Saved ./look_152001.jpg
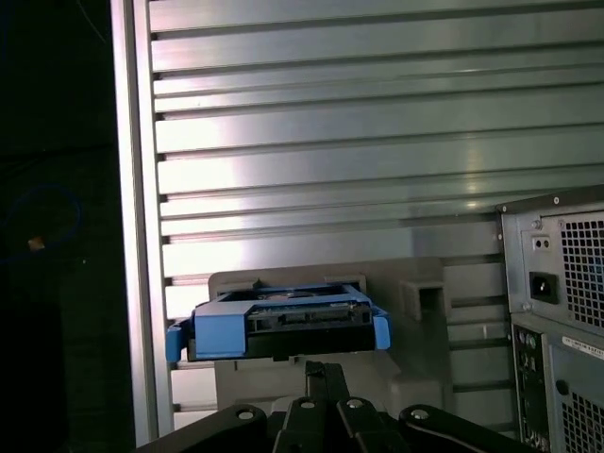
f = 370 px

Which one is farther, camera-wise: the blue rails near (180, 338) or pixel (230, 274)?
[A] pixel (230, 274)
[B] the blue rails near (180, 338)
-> A
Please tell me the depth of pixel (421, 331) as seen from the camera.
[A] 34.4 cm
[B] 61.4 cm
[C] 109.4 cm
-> A
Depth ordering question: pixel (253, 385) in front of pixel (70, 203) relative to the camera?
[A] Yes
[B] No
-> A
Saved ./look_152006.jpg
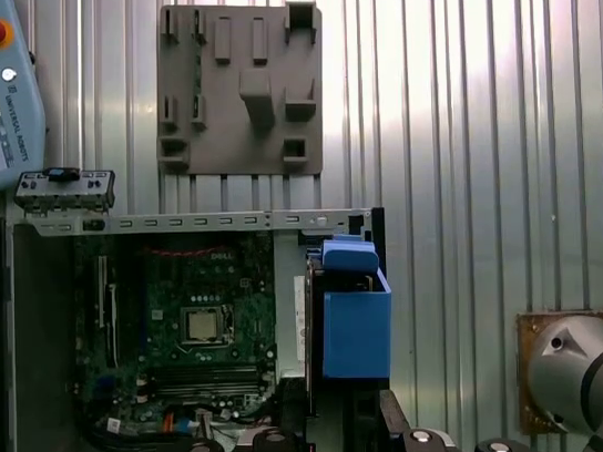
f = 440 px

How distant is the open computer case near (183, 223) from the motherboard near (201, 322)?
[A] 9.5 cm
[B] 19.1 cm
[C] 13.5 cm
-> B
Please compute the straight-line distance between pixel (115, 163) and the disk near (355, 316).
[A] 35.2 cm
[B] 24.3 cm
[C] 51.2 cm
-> C
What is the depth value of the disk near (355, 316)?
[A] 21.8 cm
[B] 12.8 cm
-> B
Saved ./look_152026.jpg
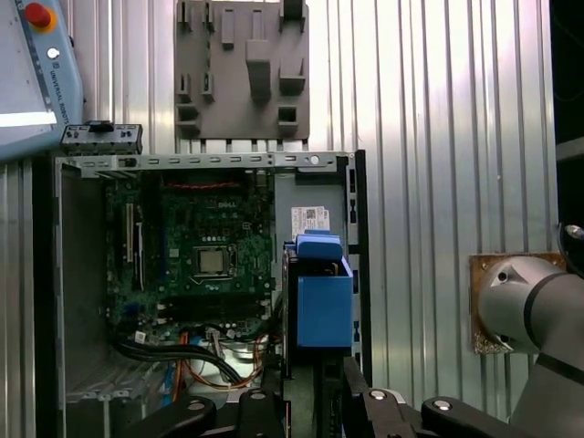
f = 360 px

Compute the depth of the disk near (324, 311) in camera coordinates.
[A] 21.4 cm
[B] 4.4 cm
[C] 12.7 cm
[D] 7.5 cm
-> C
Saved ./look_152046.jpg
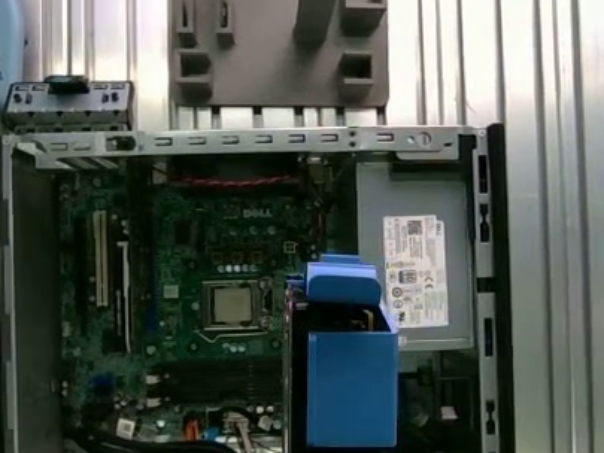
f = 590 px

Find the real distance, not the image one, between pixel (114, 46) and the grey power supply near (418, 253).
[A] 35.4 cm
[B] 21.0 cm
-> A
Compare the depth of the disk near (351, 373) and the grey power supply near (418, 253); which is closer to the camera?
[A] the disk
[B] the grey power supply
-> A
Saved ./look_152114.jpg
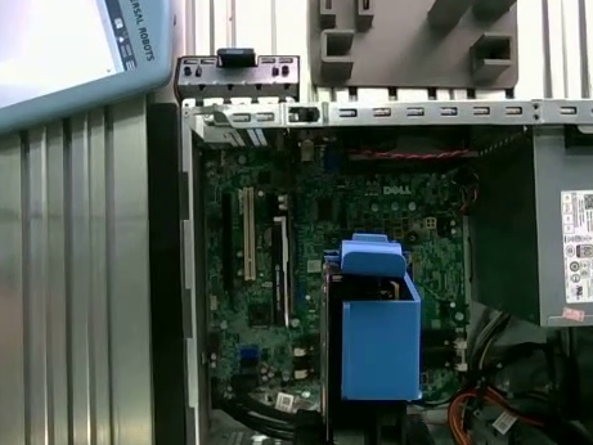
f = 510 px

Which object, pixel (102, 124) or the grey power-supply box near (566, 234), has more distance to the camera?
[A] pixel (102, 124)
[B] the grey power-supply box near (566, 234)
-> A
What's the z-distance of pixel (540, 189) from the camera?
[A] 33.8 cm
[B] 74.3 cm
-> A
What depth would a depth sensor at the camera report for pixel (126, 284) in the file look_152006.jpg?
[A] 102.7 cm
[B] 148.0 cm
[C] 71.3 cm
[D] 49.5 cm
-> D
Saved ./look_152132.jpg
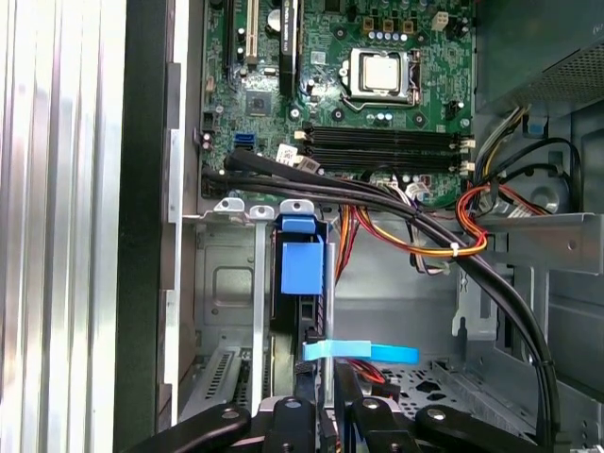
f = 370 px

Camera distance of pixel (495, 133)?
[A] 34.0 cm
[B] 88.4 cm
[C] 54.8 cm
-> A
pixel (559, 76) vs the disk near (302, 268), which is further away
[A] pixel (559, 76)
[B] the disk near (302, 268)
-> A
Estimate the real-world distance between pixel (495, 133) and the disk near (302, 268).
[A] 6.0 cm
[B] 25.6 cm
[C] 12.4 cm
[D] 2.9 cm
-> B
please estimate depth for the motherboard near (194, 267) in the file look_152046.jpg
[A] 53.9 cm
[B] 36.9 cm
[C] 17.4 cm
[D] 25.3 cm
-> A
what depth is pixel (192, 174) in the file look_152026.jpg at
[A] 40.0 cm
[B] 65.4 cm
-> A
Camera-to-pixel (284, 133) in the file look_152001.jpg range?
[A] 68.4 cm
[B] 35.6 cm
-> B
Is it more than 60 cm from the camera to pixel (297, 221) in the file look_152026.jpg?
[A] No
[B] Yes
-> A
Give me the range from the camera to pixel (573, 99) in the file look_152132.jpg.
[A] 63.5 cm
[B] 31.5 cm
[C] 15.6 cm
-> B
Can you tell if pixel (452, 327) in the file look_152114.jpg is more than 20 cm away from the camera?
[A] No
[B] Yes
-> B
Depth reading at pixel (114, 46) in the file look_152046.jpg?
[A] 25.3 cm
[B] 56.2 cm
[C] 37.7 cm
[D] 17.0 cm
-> B
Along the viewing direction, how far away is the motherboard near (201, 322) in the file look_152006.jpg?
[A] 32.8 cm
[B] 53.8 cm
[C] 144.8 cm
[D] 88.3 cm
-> B
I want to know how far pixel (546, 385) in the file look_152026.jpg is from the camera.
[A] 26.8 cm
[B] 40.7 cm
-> B
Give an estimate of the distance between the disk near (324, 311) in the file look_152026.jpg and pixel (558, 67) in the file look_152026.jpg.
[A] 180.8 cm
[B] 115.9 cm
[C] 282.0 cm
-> A
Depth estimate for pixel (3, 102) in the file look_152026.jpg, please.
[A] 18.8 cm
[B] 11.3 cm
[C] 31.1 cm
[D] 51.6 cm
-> D
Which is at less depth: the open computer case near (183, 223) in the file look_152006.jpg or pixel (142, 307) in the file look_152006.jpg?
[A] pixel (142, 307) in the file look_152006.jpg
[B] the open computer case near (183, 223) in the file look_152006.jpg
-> B
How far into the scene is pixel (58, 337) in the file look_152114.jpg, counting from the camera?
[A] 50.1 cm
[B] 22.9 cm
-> A
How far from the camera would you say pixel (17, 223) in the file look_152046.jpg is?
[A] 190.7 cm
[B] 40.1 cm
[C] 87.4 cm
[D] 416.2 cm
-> B
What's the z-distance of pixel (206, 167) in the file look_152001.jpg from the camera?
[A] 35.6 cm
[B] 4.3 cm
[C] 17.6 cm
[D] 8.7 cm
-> A
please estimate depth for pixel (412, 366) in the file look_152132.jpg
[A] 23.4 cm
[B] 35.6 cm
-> B
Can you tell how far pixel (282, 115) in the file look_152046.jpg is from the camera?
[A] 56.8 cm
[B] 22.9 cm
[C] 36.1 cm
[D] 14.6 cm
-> A
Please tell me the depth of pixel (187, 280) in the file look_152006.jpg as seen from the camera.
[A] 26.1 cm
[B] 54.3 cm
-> B
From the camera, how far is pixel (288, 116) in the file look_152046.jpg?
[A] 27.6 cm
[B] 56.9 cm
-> B
